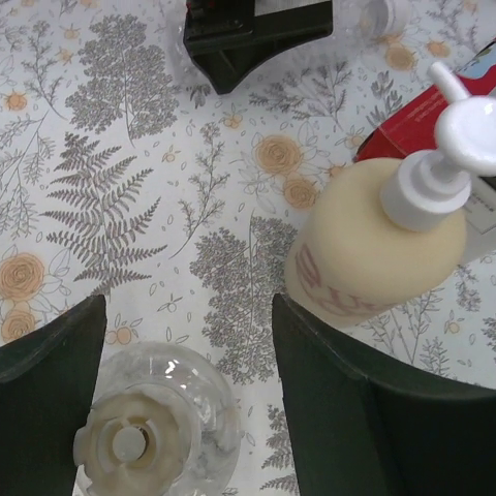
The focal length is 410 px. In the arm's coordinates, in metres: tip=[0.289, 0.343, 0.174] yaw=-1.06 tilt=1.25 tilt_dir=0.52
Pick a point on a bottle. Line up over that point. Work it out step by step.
Bottle: pixel (382, 237)
Going straight down, the gripper lands at: (197, 357)
Gap right in the image ≈ 0.090 m
Gap up in the image ≈ 0.039 m
Image right, in the arm's axes = (cos(yaw), sin(yaw)) = (cos(-1.06), sin(-1.06)) = (0.489, -0.872)
Image up, in the arm's axes = (-sin(yaw), cos(yaw)) = (0.872, 0.489)
Move = gap right × image right + gap up × image up = 0.090 × (0.489, -0.872) + 0.039 × (0.872, 0.489) = (0.078, -0.059) m
Target = tip + move = (0.289, 0.343) + (0.078, -0.059) = (0.367, 0.284) m
Distance to move = √(0.078² + (-0.059)²) = 0.098 m
Lined up before the move (within 0.02 m)? 0.098 ≥ 0.02, so no
